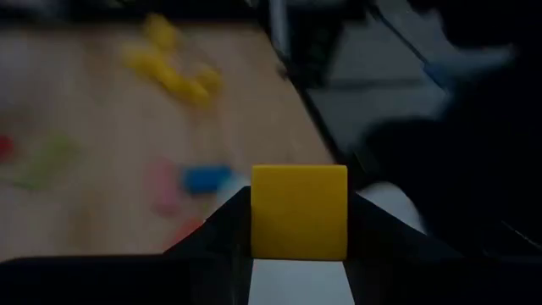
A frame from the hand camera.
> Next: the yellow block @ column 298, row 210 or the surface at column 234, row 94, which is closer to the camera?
The yellow block @ column 298, row 210
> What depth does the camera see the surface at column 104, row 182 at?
32.7 cm
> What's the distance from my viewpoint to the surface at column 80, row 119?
37.6 cm
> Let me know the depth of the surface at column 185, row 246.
6.2 cm
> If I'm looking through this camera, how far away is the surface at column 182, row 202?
32.9 cm
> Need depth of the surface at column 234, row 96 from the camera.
45.3 cm
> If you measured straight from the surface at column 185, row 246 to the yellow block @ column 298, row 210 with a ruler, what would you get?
3.7 cm
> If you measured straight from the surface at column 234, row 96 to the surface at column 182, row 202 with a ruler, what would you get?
20.2 cm
